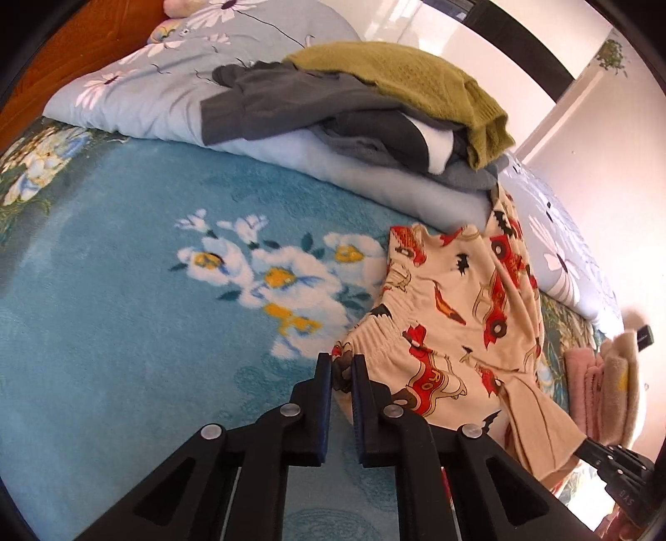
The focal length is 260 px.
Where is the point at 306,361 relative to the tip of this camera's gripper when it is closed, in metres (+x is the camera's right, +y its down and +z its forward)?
(-0.023, 0.017, 0.056)

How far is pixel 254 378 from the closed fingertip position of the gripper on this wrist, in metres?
0.07

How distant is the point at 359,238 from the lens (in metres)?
0.27

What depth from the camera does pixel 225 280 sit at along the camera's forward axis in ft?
0.64

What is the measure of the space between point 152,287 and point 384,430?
0.20 m

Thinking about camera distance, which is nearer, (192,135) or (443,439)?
(443,439)

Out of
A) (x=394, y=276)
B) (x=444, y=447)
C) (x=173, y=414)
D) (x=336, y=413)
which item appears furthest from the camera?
(x=394, y=276)

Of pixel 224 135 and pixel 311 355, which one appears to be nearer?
pixel 311 355

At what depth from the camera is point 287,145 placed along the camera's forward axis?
25.7 cm

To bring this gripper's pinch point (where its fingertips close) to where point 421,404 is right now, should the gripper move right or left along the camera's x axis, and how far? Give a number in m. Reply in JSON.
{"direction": "right", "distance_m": 0.055}

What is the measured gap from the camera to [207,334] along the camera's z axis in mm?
170

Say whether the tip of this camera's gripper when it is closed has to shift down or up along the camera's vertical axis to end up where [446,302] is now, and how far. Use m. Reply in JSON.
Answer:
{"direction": "up", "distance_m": 0.025}

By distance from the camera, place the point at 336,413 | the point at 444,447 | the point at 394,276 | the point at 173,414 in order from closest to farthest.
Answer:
the point at 444,447 < the point at 173,414 < the point at 336,413 < the point at 394,276

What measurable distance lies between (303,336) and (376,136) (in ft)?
0.73

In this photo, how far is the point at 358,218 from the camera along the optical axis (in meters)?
0.28

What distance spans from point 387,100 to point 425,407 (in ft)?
0.95

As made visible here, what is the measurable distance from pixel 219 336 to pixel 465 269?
25.4 cm

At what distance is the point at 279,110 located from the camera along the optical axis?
212 millimetres

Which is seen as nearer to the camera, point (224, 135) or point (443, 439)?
point (443, 439)

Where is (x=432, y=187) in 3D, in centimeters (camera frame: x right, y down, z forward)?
(12.6, -13.9, 30.1)

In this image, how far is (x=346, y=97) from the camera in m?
0.21

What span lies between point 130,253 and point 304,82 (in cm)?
27.1

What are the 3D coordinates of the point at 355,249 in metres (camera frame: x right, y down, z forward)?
(0.019, -0.045, 0.258)

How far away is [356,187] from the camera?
0.968ft

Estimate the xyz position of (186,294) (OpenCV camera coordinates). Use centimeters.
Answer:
(-11.9, 0.1, 17.8)

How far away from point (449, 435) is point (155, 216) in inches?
10.94

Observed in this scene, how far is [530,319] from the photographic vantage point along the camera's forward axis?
0.763 feet
